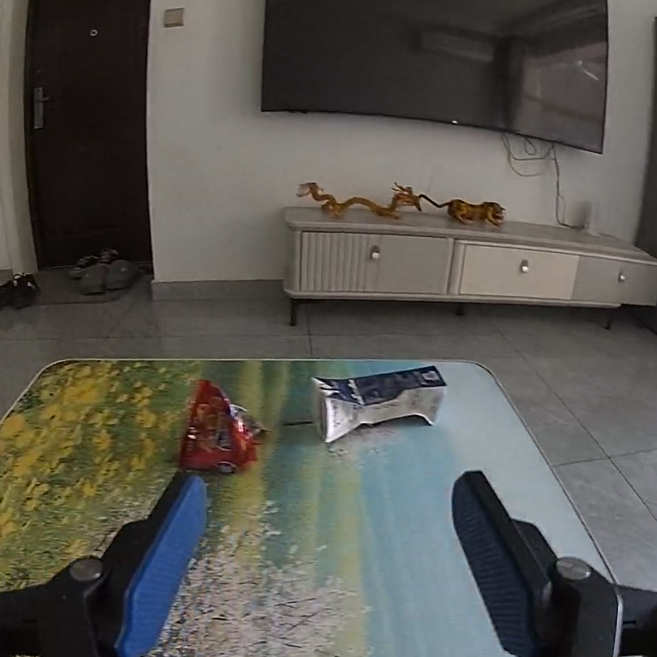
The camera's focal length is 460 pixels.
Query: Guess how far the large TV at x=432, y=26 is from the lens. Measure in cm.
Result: 145.5 cm.
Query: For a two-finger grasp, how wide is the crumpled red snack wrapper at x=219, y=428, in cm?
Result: 6.2 cm.
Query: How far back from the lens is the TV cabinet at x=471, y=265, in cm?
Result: 170.8 cm.
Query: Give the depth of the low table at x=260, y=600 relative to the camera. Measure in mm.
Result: 274 mm.
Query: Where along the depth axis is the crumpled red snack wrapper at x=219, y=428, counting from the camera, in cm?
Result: 38.5 cm.
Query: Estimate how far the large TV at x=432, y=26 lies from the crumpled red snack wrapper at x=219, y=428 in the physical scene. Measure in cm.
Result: 182.2 cm.
